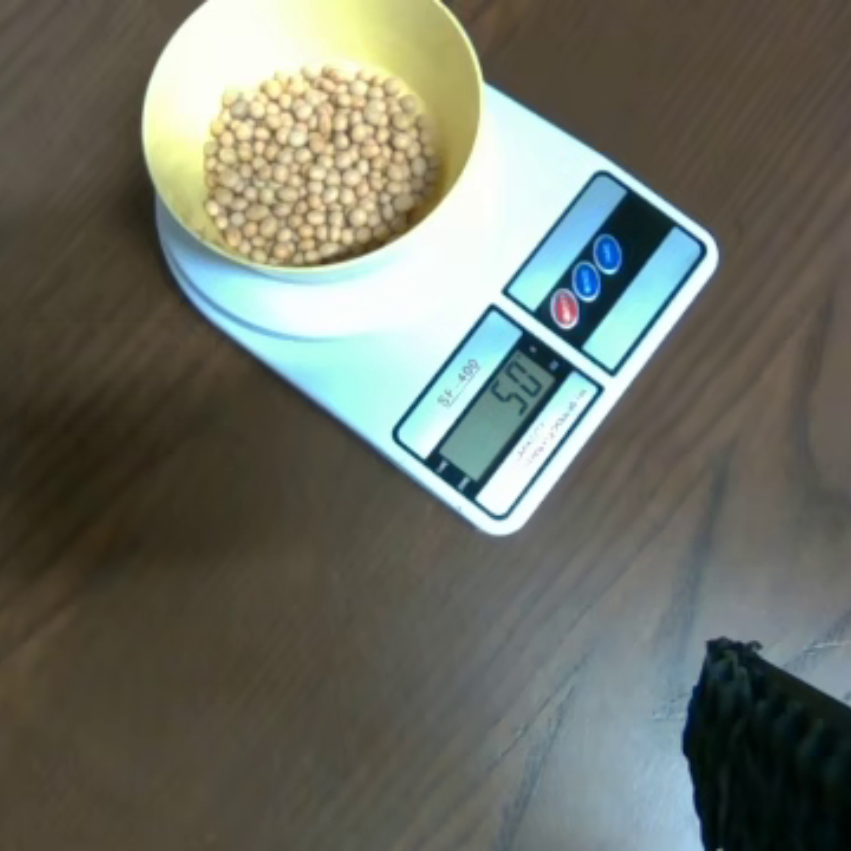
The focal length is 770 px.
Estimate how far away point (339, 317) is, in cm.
29.5
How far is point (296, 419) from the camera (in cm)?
32.6
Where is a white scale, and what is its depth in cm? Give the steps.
Location: (469, 353)
Endpoints: (315, 398), (532, 114)
Size in the image = √((532 - 315)² + (398 - 114)²) = 357 px
Physical size ≈ 14.9 cm
Distance from the camera = focal length · physical size / size in the image = 770 · 14.9 / 357 = 32.1 cm
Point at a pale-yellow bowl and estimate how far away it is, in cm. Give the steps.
Location: (244, 39)
Endpoints: (145, 140), (476, 140)
Size in the image = 476 - 145 = 331 px
Physical size ≈ 11.7 cm
Distance from the camera = focal length · physical size / size in the image = 770 · 11.7 / 331 = 27.2 cm
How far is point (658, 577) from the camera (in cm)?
29.7
